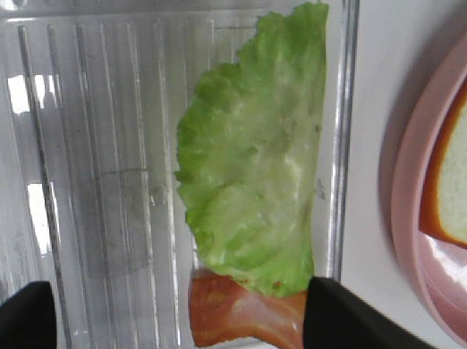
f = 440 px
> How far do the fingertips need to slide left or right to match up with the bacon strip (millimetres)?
Close to 26 mm right.
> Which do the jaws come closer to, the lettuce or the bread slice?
The lettuce sits closer.
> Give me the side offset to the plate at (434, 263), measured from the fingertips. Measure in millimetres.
Should be 144 mm right.
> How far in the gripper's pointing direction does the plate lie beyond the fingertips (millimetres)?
Still 114 mm.
